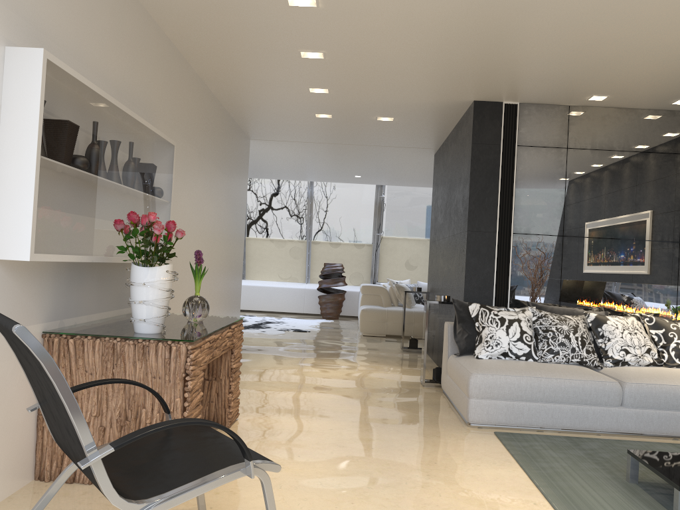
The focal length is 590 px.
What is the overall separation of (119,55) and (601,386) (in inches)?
162

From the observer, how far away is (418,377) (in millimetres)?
6454

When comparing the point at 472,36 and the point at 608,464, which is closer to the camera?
the point at 608,464

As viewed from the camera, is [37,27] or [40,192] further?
[37,27]

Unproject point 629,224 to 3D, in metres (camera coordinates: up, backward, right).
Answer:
(0.31, -5.84, 2.87)

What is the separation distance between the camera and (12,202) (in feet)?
8.32

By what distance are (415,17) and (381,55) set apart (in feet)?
2.53

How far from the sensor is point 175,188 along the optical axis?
16.6ft

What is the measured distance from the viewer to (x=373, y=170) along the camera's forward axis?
10.5 m

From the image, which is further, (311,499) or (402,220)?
(402,220)

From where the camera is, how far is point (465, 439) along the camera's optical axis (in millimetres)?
4134

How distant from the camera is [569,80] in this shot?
5.15m

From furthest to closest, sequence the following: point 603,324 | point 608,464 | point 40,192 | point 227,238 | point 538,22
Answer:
point 227,238 > point 603,324 > point 538,22 > point 608,464 > point 40,192

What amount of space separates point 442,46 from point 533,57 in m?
0.75

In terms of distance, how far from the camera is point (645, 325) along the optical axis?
5.48 meters

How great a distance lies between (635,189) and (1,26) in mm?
5503

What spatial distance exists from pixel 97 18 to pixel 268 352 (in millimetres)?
5025

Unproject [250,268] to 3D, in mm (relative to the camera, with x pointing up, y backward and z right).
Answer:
(-323, -13962, -2118)

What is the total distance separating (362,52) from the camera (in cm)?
475

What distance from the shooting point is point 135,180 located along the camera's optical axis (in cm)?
368

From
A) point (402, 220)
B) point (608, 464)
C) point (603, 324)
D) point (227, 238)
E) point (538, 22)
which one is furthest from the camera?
point (402, 220)

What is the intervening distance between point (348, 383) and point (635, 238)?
320 cm

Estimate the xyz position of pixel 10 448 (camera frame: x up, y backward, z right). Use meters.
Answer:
(-0.91, -2.76, -1.54)
